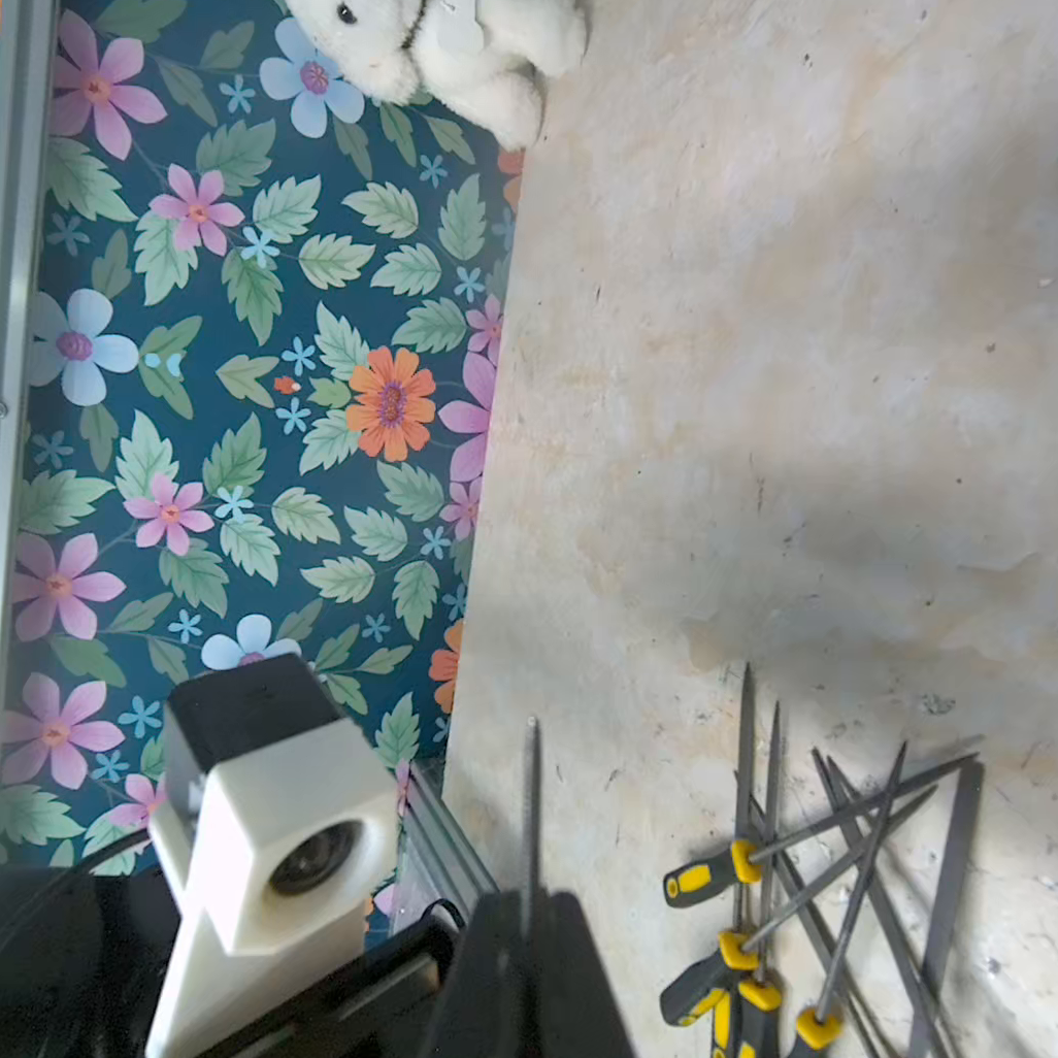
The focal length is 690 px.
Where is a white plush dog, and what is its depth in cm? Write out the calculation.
Position in the image: (418, 21)
Opposite edges: (312, 40), (585, 40)
Apparent size = 585 - 312 = 273 px
True size ≈ 20.1 cm
Depth = focal length * true size / apparent size = 690 * 20.1 / 273 = 50.8 cm
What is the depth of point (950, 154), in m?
0.265
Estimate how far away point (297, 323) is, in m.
0.624
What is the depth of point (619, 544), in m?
0.434
